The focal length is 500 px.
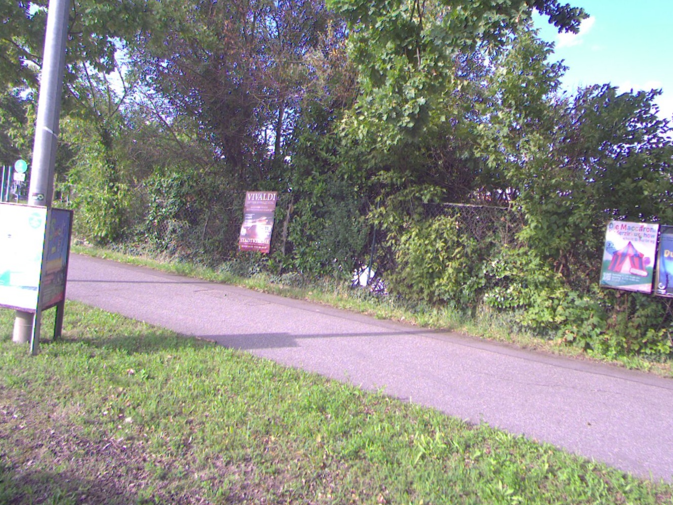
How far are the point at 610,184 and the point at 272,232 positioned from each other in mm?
6006

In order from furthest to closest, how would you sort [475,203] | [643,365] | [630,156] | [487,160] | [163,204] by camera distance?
[163,204]
[475,203]
[487,160]
[630,156]
[643,365]

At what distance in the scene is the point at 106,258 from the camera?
12.1 metres

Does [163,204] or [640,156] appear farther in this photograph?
[163,204]

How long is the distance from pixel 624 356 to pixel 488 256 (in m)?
2.23

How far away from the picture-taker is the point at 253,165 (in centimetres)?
1096

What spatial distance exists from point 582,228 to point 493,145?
1.61 m

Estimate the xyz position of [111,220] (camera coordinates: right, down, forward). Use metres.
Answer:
(-5.49, -0.75, 12.45)

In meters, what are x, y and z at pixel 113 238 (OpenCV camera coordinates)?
(-5.54, -0.34, 12.68)

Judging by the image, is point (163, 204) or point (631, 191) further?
point (163, 204)

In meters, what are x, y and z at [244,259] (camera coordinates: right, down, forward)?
(-1.86, 0.12, 10.20)

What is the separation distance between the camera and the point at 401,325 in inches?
292

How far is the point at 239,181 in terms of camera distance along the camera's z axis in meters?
11.1

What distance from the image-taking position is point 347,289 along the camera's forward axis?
873 centimetres

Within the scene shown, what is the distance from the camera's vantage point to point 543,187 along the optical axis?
7.64m

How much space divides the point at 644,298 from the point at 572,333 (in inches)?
38.8

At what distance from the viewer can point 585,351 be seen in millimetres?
6445

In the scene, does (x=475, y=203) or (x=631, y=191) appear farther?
(x=475, y=203)

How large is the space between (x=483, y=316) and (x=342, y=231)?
2.85 m

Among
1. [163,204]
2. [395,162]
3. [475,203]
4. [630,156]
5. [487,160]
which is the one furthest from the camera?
[163,204]

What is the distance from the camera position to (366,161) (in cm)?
894

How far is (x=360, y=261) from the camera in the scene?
889 centimetres

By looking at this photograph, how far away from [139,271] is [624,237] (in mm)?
8797
